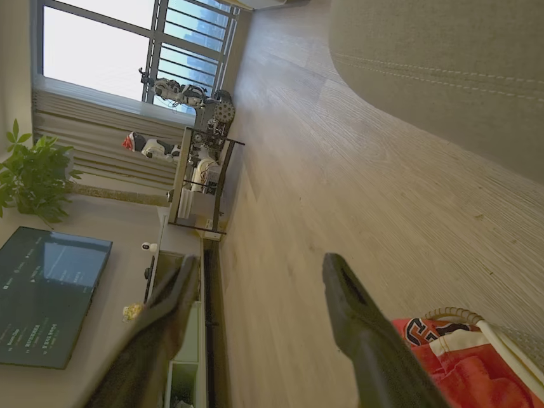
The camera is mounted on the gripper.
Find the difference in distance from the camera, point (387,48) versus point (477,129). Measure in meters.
approximately 0.07m
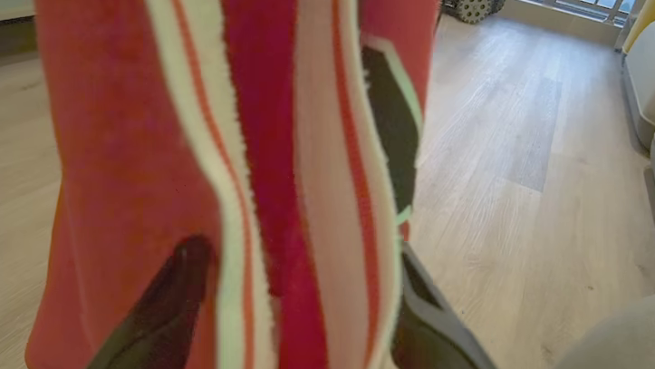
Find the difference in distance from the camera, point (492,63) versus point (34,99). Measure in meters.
approximately 1.08m
